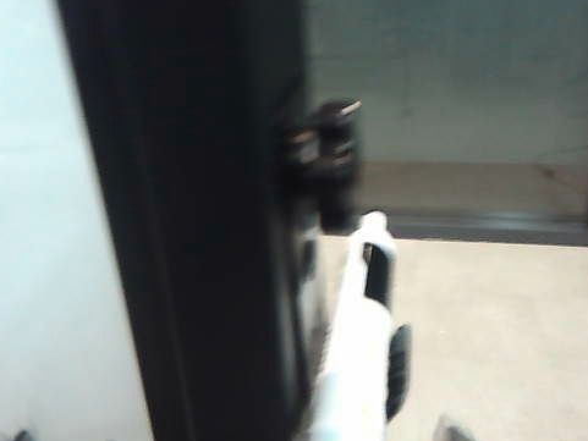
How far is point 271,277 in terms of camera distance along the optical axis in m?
0.09

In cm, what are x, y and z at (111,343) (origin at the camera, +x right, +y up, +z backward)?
(-4.1, -2.8, -12.4)

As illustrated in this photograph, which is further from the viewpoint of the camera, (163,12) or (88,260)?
(88,260)

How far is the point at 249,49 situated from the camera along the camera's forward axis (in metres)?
0.08

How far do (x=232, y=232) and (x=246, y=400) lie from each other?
35mm

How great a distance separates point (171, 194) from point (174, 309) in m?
0.02

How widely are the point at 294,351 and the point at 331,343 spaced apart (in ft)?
0.06

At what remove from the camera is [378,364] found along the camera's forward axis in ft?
0.38

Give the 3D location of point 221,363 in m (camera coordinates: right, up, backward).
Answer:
(-0.013, -0.026, -0.101)

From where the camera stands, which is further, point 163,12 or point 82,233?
point 82,233

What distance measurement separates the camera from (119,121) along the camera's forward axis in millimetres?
86

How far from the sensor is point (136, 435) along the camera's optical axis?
5.39 inches

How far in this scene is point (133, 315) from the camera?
0.11 meters

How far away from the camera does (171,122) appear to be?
0.269 feet

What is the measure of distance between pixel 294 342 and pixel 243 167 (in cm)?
3.7

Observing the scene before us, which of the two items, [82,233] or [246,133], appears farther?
[82,233]

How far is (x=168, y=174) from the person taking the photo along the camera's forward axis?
8.6 centimetres

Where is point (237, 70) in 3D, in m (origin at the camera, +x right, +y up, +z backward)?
(-0.008, 0.021, -0.077)

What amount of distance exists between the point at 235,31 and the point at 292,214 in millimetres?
32

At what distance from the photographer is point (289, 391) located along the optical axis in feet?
0.34

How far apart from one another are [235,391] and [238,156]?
0.05m
